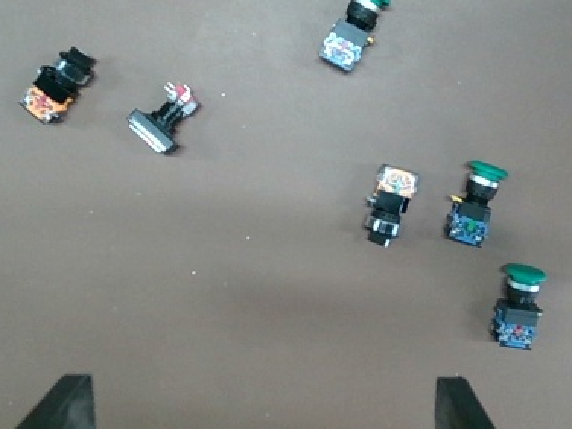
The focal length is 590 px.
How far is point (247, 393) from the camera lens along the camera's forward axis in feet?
2.073

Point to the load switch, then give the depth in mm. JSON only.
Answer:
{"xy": [175, 116], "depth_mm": 571}

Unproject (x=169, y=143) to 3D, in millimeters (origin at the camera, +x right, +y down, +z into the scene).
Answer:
(-112, -69, 566)

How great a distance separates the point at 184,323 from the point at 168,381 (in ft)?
0.220

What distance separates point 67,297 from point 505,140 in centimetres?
47.5

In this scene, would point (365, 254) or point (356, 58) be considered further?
point (365, 254)

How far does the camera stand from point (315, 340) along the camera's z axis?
24.32 inches

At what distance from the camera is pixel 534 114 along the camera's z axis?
1.860 feet

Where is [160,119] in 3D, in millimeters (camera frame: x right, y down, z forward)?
(-121, -92, 567)

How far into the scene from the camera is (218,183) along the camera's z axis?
595 millimetres

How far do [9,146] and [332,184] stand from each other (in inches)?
13.05

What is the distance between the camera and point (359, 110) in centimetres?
57.5

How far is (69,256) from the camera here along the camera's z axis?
0.616 meters

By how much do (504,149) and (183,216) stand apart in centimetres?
32.7

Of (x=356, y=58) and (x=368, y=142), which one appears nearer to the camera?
(x=356, y=58)

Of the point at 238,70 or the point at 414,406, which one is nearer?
the point at 238,70

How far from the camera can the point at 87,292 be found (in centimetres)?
62.2

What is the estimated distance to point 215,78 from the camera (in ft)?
1.893
